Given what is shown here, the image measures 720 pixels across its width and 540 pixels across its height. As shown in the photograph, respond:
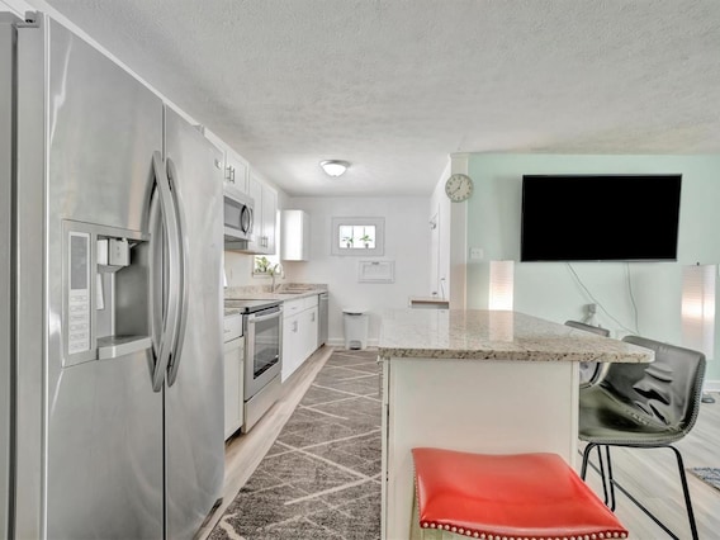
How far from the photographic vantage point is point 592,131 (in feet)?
10.6

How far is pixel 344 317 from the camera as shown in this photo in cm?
594

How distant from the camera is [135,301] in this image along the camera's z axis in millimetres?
1285

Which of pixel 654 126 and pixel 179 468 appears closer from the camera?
pixel 179 468

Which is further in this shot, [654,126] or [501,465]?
[654,126]

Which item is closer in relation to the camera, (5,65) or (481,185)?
(5,65)

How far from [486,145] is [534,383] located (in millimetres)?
2956

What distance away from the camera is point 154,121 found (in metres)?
1.37

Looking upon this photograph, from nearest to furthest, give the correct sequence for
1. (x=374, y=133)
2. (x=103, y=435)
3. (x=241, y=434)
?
1. (x=103, y=435)
2. (x=241, y=434)
3. (x=374, y=133)

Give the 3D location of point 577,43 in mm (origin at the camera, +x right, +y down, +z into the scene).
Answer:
(1124, -1167, 1996)

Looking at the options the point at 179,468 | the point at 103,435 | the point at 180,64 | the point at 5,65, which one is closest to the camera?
the point at 5,65

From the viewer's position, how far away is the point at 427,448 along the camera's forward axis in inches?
45.5

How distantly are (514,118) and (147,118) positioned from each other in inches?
102

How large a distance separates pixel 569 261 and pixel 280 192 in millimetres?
3856

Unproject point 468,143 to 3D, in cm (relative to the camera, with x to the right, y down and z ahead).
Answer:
(100, -116, 361)

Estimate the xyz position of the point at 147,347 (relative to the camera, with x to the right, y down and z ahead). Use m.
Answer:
(-0.69, 0.25, 1.32)

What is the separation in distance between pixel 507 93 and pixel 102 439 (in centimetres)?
275

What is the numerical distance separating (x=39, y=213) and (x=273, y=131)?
101 inches

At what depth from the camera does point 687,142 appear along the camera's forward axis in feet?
11.3

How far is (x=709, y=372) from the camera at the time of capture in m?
3.69

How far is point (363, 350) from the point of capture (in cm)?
585

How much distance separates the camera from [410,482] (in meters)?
1.19

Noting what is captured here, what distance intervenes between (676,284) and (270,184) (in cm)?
466
